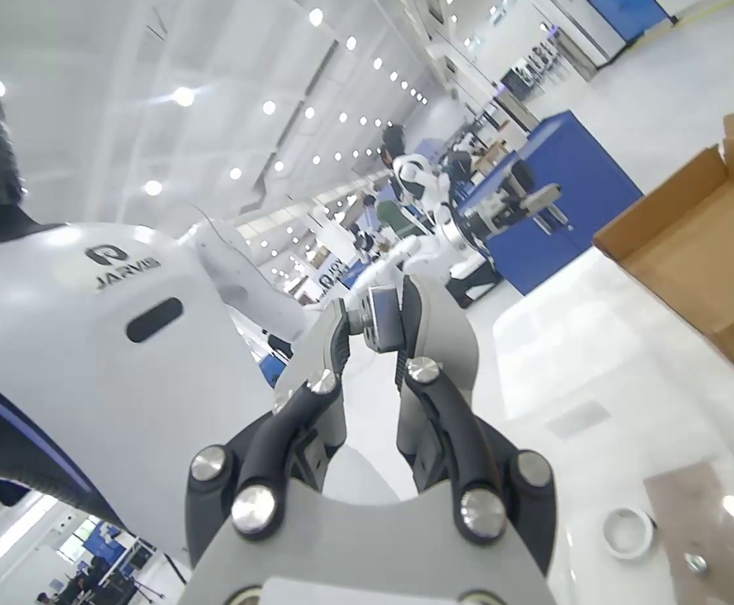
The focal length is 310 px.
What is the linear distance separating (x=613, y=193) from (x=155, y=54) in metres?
4.095

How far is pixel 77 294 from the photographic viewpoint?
0.853 ft

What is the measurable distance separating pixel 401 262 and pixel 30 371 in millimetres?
524

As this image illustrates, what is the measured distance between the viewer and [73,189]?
3.169 m

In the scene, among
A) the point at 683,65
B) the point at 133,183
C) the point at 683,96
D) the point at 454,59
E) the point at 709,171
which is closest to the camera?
the point at 709,171

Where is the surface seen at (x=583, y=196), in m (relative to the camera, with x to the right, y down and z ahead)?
(0.943, -0.461, 1.324)

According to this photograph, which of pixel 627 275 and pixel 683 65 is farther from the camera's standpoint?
pixel 683 65

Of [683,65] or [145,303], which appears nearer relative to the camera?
[145,303]

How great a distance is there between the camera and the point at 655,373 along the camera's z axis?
36.1 centimetres

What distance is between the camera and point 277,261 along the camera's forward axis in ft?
19.097

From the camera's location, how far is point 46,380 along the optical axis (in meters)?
0.235

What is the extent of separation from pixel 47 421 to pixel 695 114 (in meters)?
3.490

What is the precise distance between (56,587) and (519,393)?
16.968 ft

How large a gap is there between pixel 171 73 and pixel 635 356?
447.9 cm

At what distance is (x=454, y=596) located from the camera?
0.159 ft

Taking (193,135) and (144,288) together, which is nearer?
(144,288)

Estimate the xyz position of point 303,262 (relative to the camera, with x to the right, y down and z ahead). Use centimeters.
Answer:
(-112.0, -75.9, 579.1)

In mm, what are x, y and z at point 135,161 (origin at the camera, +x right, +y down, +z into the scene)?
(-2764, -1707, 3540)

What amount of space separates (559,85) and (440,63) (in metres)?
2.187

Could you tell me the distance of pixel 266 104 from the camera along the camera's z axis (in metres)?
4.457

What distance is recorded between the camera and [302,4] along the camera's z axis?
3.691 metres

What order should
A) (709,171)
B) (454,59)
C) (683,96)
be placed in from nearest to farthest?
1. (709,171)
2. (683,96)
3. (454,59)

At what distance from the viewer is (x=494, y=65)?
549.0cm
